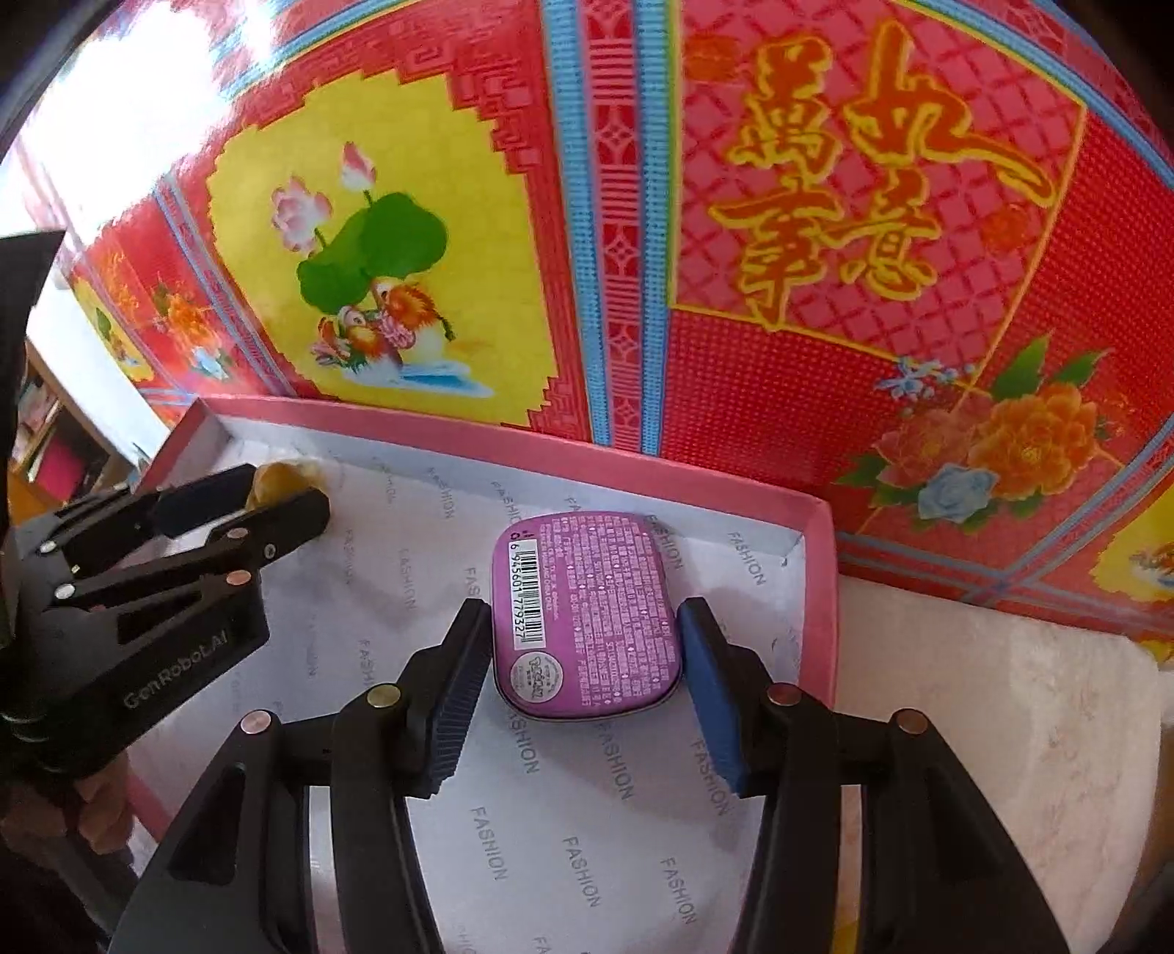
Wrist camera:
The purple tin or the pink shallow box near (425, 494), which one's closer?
the purple tin
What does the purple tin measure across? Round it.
0.04 metres
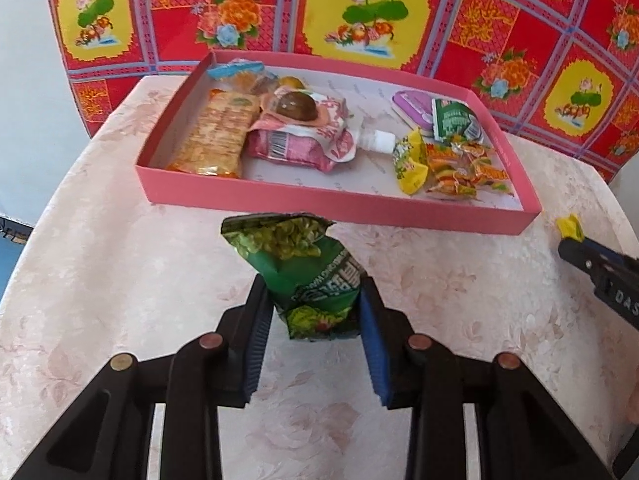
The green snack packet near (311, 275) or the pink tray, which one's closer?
the green snack packet
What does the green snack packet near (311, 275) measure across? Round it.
0.03 metres
